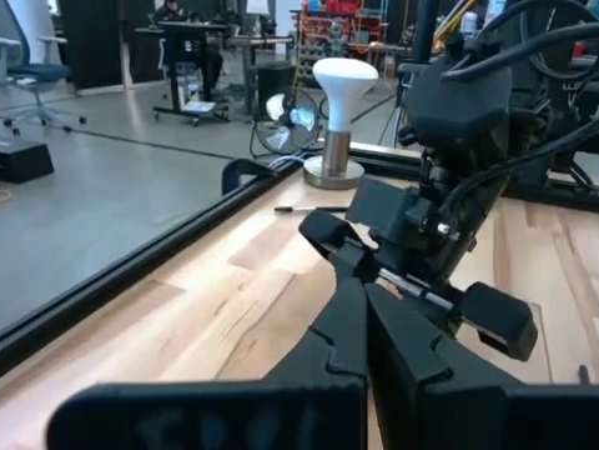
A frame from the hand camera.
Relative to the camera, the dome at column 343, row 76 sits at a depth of 54 centimetres.
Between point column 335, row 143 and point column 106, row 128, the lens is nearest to point column 335, row 143.
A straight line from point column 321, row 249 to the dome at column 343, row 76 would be 31 centimetres long.
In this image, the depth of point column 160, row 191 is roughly 273 centimetres.
